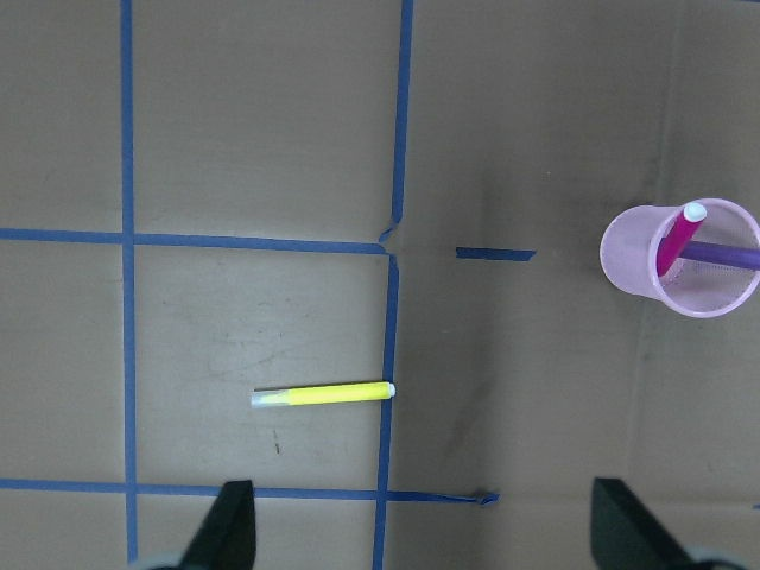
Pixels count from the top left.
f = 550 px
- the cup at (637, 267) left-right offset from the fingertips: 191 mm right
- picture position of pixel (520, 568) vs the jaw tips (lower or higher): lower
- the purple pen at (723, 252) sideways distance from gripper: 250 mm right
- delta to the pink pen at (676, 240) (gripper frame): 209 mm right, then 66 mm up, then 262 mm forward
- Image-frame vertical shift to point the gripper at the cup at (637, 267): up
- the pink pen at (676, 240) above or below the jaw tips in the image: above
